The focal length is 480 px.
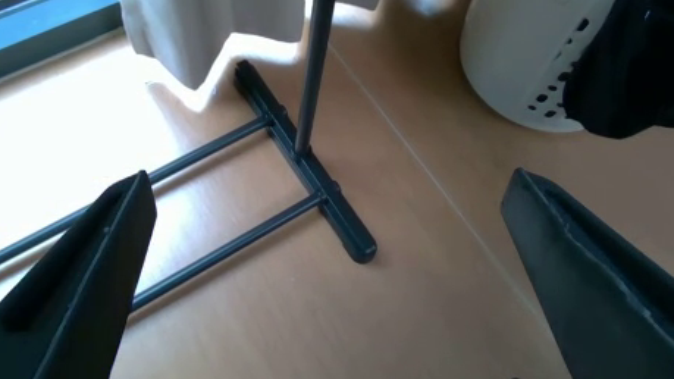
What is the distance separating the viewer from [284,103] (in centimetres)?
85.4

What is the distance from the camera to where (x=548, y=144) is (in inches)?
35.02

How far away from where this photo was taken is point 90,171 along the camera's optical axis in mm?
749

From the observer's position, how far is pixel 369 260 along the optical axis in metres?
0.76

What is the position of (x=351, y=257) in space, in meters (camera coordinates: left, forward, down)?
(-0.021, 0.756, 0.107)

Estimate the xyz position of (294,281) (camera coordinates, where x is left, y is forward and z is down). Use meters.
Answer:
(0.066, 0.731, 0.140)

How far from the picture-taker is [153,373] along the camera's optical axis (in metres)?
0.65

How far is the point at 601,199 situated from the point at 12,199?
0.97 m

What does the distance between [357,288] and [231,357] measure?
0.21m

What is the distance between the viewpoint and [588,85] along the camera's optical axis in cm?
61.8

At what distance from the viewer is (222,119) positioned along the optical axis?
82.3 centimetres

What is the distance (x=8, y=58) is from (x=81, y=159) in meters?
0.21

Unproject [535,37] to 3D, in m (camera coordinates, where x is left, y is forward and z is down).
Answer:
(-0.274, 0.702, -0.211)

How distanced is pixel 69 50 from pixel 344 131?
50.4 centimetres

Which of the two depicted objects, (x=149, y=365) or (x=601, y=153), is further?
(x=601, y=153)

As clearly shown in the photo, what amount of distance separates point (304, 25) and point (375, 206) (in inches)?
14.28

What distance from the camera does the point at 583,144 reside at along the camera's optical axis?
2.945ft

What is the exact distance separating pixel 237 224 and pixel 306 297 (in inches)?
6.21

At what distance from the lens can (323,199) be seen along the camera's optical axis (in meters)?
0.77
